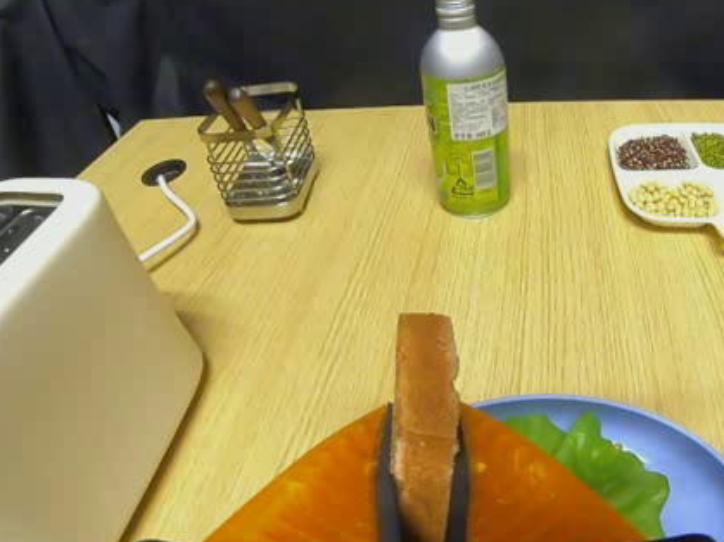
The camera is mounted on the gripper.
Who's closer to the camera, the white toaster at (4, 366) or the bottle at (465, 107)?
The white toaster.
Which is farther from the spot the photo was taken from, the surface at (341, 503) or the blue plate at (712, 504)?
The blue plate at (712, 504).
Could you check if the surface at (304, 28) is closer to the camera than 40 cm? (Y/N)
N.
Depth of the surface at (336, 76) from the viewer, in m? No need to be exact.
0.74 m.
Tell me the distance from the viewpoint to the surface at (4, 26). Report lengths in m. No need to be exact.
0.69 m.
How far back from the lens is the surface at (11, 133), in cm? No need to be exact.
77 cm.
